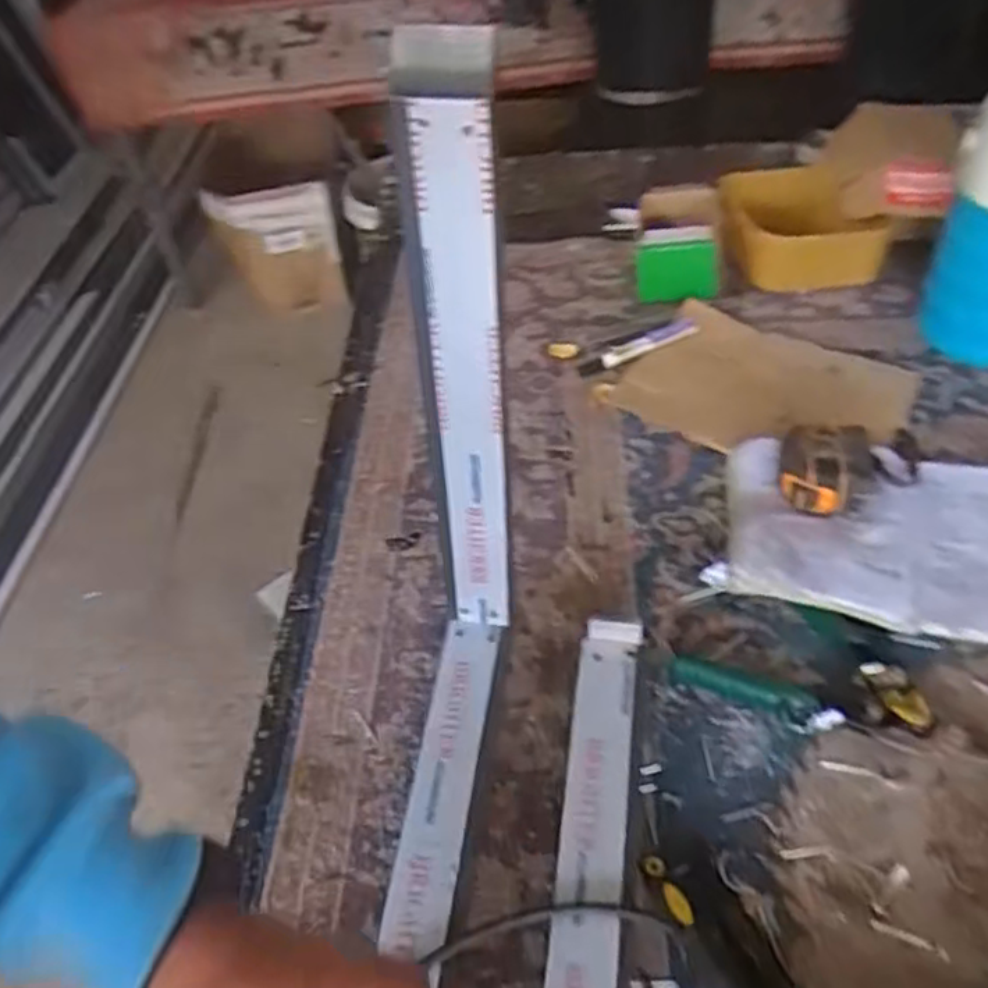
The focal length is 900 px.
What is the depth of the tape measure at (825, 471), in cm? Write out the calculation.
Opposite edges: (777, 469), (874, 469)
True size ≈ 8.3 cm
Apparent size = 874 - 777 = 97 px
Depth = focal length · true size / apparent size = 900 · 8.3 / 97 = 77.0 cm
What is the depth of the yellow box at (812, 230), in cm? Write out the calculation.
Opposite edges: (720, 229), (893, 229)
True size ≈ 20.0 cm
Apparent size = 893 - 720 = 173 px
Depth = focal length · true size / apparent size = 900 · 20.0 / 173 = 104.0 cm
